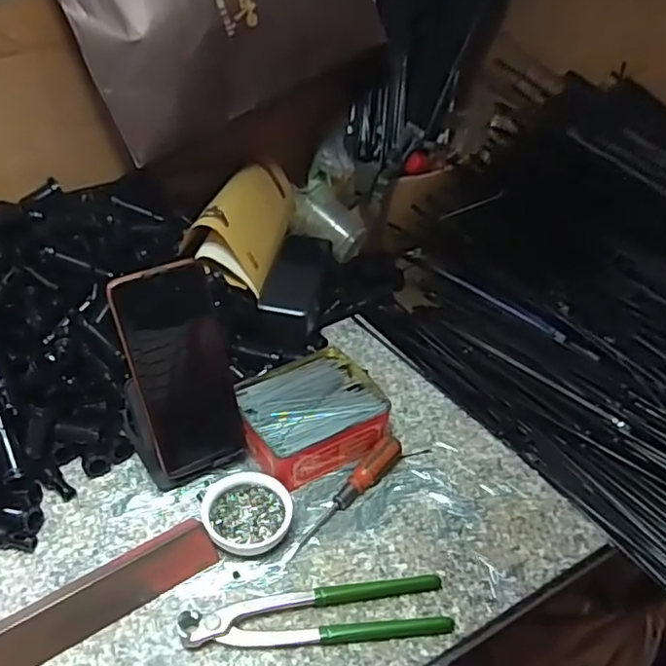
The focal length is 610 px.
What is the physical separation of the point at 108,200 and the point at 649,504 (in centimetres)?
62.8

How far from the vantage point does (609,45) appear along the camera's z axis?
757 mm

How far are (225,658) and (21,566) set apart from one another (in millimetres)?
190

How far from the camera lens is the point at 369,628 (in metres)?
0.42

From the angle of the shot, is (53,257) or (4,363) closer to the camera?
(4,363)

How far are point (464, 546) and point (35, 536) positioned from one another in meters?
0.36

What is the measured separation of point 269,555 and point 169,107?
42.5 centimetres

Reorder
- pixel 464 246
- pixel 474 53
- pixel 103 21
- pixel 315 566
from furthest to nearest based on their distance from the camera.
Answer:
1. pixel 474 53
2. pixel 464 246
3. pixel 103 21
4. pixel 315 566

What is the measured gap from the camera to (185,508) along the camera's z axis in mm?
503

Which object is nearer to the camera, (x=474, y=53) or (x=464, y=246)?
(x=464, y=246)

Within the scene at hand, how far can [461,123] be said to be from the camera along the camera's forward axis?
0.90 m

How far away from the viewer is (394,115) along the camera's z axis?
78.7 centimetres

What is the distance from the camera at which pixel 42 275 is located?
602 millimetres

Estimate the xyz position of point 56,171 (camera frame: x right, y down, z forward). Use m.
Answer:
(-0.300, -0.162, 0.683)

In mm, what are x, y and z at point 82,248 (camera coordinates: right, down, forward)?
(-254, -76, 622)

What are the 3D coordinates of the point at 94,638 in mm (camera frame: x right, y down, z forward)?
(-179, 229, 403)

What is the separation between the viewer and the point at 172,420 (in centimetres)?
92.7

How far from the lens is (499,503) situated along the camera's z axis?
1.720 feet

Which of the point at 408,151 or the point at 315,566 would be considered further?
the point at 408,151

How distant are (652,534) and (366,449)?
0.807 feet

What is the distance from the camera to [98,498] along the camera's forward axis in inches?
19.89

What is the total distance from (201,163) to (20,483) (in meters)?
0.45

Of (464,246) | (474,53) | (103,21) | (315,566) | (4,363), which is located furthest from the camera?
(474,53)
